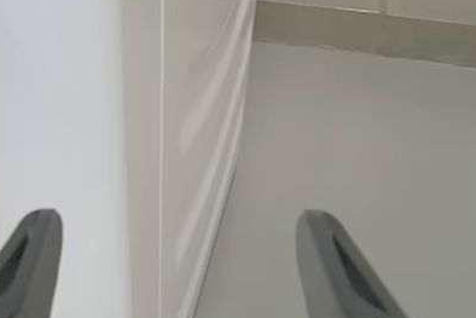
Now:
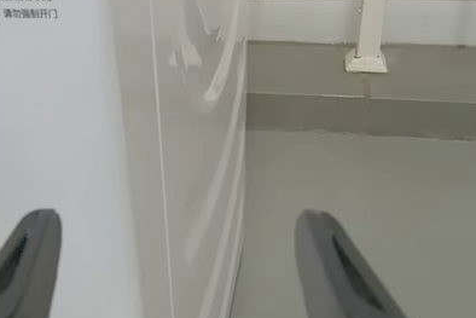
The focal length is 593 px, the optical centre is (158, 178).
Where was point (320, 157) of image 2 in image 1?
[326, 75]
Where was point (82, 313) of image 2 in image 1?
[54, 186]
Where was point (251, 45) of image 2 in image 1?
out of view
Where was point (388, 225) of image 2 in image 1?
[392, 149]
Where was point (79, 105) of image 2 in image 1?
out of view
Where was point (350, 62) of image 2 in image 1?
out of view
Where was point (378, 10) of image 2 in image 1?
out of view
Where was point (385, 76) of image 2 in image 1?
out of view
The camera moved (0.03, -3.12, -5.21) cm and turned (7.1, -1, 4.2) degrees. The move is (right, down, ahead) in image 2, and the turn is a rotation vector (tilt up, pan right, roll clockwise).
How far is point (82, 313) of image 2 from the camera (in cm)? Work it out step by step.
In image 1: (54, 186)
Lens distortion: small
Corrected for the turn = (54, 186) rotated by (-7.1, 1, -4.2) degrees = (67, 267)
Shift in y = 267 - 313 = -46 px
Pixels from centre = 267 - 178 = 89 px
Depth = (focal length · move down - pixels from centre · move ahead) / shift = (593 · (-3.12) - 89 · (-5.21)) / (-46) = (-1850.16 - (-463.69)) / (-46) = -1386.47 / (-46) = 30.1 cm
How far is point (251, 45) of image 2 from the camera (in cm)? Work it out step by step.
In image 1: out of view, so can't triangulate
Estimated depth ≈ 123.2 cm
